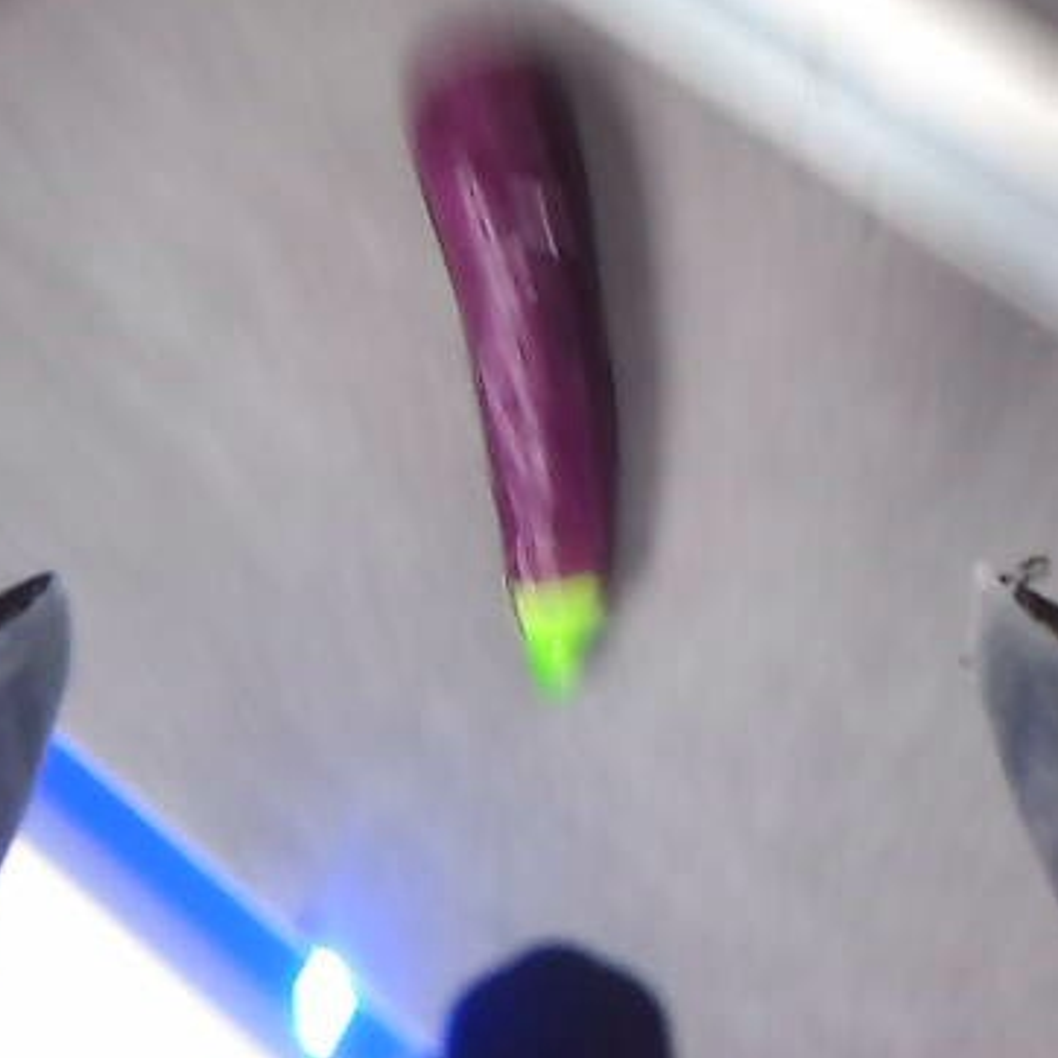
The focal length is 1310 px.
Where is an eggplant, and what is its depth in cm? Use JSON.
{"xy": [492, 118], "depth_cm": 33.8}
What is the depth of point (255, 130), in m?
0.37
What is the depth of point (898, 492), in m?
0.34
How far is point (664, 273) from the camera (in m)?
0.35
